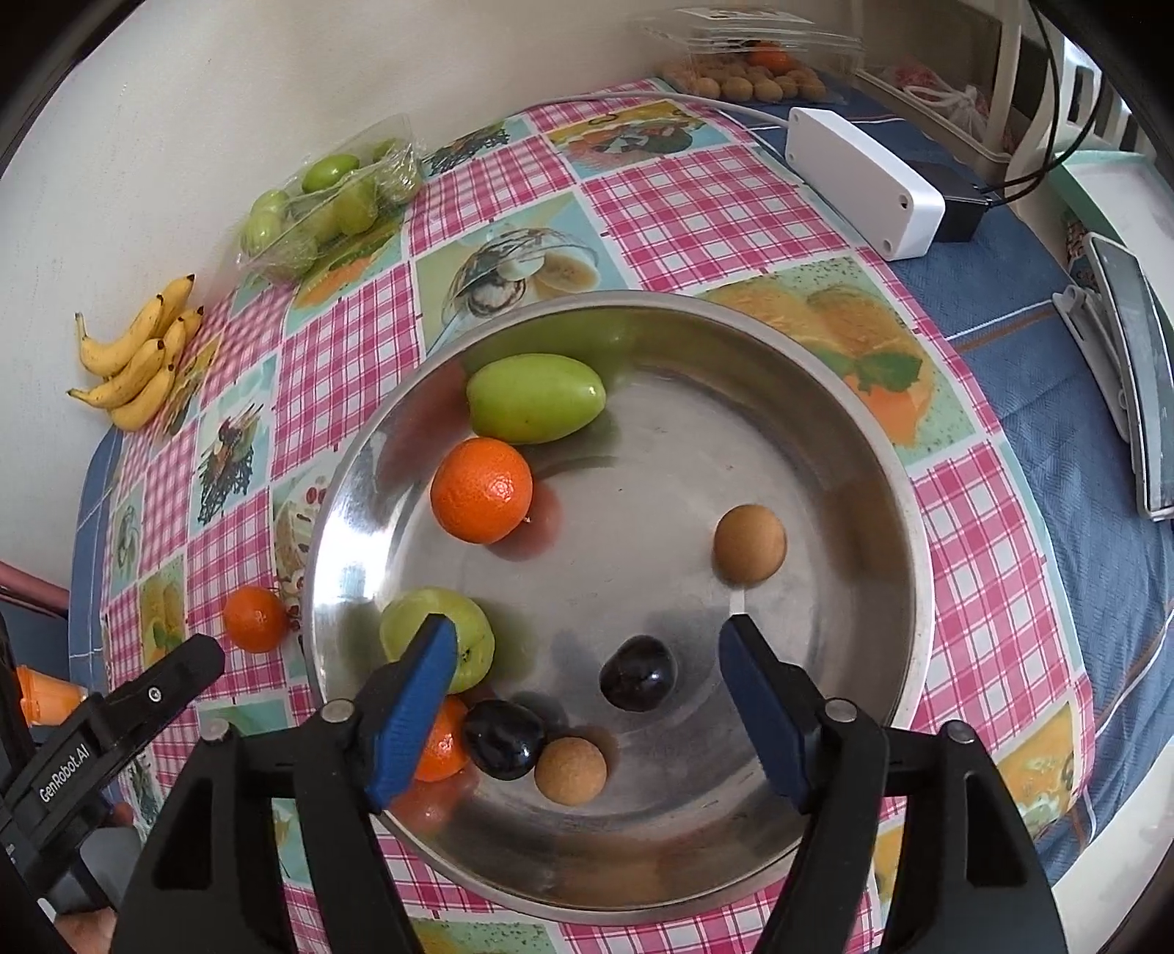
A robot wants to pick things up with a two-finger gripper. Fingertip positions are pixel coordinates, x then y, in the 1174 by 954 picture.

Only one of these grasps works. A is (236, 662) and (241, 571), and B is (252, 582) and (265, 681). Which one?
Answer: B

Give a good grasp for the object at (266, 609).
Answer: [[269, 672], [274, 571]]

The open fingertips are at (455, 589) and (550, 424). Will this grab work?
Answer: Yes

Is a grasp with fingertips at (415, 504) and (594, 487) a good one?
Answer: Yes

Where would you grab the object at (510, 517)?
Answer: [[454, 566], [540, 440]]

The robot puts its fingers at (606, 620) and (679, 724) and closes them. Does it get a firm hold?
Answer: Yes

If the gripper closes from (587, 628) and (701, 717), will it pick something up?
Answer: Yes

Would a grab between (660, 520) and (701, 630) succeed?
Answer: No

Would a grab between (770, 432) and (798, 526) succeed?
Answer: No

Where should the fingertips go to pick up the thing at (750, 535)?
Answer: [[691, 514], [803, 580]]

